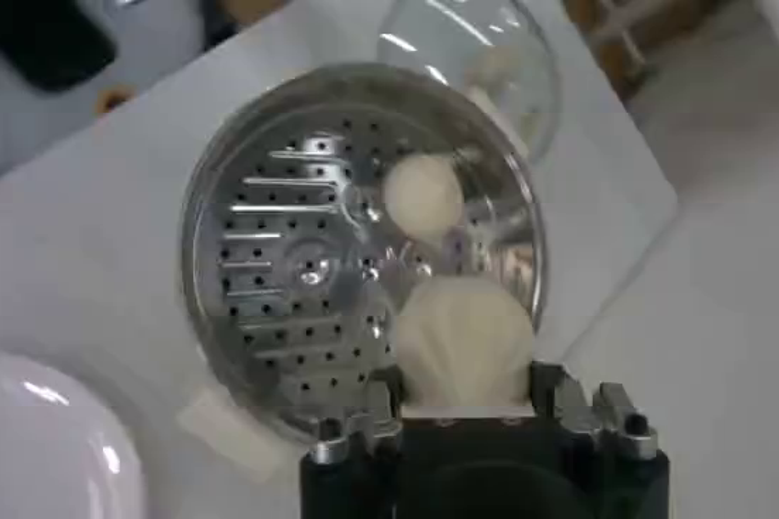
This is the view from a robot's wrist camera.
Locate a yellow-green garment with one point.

I can't tell, because I don't see any yellow-green garment.

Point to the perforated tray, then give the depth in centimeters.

(x=292, y=268), 39.3 cm

